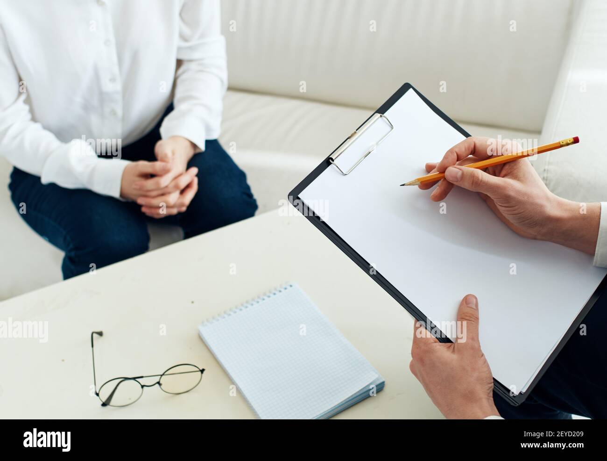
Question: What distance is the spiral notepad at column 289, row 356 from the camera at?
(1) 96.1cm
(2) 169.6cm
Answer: 1

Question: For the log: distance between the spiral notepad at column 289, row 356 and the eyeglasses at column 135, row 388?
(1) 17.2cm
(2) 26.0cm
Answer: 1

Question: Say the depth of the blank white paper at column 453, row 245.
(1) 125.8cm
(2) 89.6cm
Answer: 2

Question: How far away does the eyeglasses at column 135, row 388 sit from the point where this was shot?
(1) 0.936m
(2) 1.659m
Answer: 1

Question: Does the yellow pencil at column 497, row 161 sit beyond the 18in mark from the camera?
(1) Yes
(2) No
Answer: 1

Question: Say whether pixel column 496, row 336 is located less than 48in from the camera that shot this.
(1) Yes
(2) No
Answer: 1

